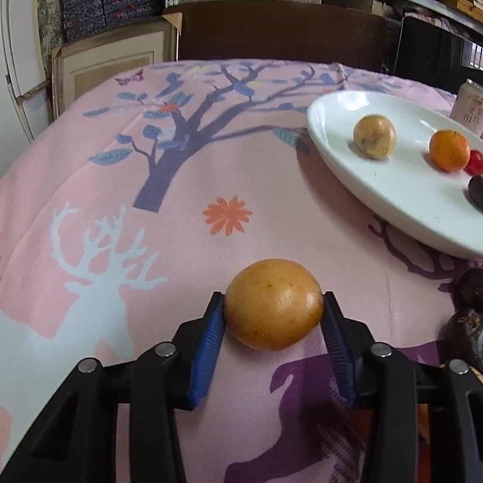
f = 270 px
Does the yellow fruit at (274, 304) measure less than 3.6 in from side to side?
Yes.
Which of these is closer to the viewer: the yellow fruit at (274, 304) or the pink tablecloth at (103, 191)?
yellow fruit
